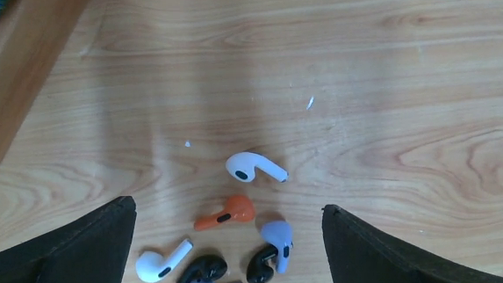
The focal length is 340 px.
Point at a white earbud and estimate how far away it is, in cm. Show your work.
Pixel: (153, 268)
Endpoints: (136, 271), (185, 256)
Size in the image = √((185 − 136)² + (271 − 256)²) = 51 px
Real size ≈ 2.7 cm
Distance = focal length × real size / size in the image = 340 × 2.7 / 51 = 18.0 cm
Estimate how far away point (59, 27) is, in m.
0.140
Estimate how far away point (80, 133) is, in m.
0.168
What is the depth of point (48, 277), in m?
0.079
